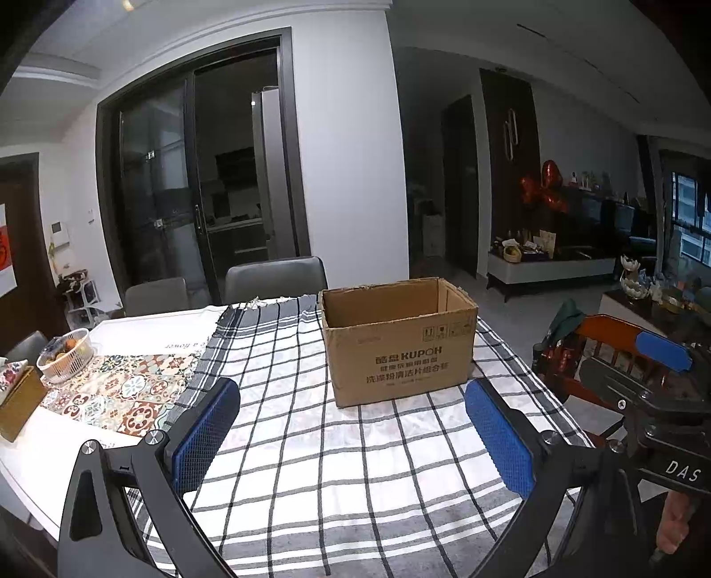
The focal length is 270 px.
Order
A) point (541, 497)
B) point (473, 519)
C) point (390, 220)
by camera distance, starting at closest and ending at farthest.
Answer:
point (541, 497)
point (473, 519)
point (390, 220)

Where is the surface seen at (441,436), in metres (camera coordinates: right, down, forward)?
(0.130, 0.195, 0.349)

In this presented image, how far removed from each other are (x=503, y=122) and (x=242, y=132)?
3148 mm

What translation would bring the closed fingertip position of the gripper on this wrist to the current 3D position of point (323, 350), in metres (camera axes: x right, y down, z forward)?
(-0.062, 0.069, 0.458)

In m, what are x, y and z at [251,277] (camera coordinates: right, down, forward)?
(-0.356, -0.090, 0.917)

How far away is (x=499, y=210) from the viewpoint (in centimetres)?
229.8

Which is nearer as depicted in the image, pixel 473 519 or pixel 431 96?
pixel 473 519

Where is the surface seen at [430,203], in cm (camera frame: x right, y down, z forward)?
(112.3, -141.1, 361.8)

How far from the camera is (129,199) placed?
4.562 ft

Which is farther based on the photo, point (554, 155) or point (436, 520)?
point (554, 155)

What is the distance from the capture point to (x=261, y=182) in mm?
1637

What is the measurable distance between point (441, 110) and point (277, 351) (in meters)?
3.732

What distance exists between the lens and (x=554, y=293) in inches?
93.04

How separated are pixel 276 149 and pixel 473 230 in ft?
7.477

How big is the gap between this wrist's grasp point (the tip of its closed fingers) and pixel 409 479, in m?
0.260

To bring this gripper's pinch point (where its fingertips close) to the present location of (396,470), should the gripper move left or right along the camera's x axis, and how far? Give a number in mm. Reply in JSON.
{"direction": "right", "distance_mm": 58}

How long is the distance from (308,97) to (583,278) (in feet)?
10.949

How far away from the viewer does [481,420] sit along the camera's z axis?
9.5 centimetres

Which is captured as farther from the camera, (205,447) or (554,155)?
(554,155)

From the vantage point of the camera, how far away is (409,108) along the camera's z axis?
9.946ft

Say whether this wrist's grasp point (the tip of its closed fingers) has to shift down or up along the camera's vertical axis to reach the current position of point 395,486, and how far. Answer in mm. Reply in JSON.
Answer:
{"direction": "down", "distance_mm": 196}

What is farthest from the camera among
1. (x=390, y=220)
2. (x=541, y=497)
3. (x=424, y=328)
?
(x=390, y=220)

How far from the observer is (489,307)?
88.10 inches

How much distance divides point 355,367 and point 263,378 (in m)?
0.224

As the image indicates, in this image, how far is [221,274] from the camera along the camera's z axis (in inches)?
136.90

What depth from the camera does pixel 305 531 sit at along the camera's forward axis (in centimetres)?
23.1

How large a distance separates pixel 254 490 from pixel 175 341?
1.831 ft
